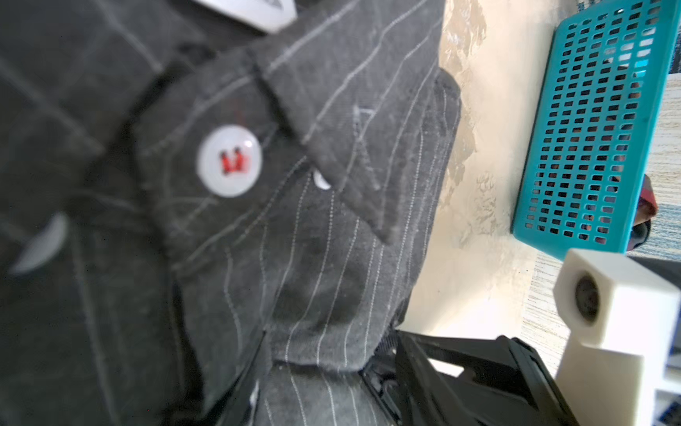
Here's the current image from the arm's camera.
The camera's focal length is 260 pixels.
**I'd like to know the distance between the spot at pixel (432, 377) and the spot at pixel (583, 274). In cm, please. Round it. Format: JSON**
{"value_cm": 10}

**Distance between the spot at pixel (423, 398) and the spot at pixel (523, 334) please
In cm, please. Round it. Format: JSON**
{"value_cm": 68}

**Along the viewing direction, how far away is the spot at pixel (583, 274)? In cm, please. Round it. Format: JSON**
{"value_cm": 12}

